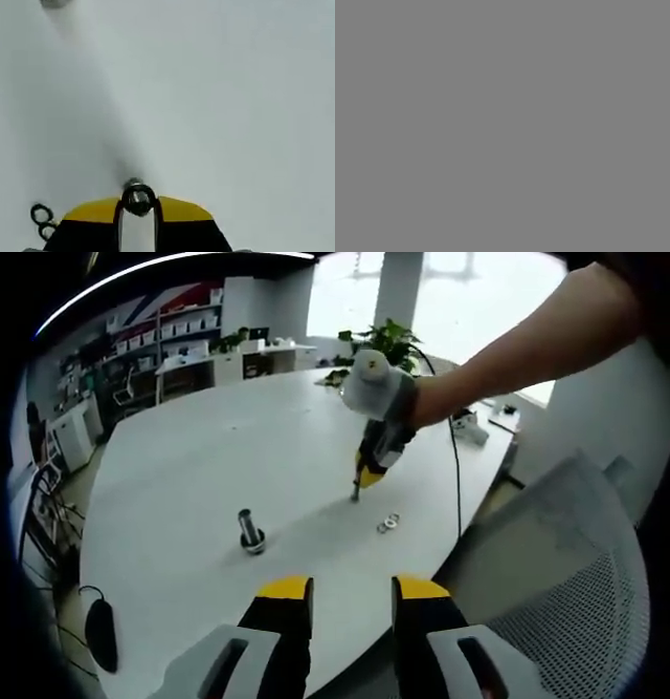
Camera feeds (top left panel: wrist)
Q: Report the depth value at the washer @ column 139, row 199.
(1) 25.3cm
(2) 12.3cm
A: 2
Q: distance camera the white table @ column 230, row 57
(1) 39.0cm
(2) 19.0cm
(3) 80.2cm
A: 2
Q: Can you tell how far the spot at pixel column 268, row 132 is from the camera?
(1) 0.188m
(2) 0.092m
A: 1
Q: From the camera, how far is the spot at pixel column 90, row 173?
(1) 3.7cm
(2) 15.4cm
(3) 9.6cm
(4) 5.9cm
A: 2
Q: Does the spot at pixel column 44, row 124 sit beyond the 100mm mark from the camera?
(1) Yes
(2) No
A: 1
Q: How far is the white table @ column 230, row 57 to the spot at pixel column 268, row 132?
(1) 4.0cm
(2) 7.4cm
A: 2
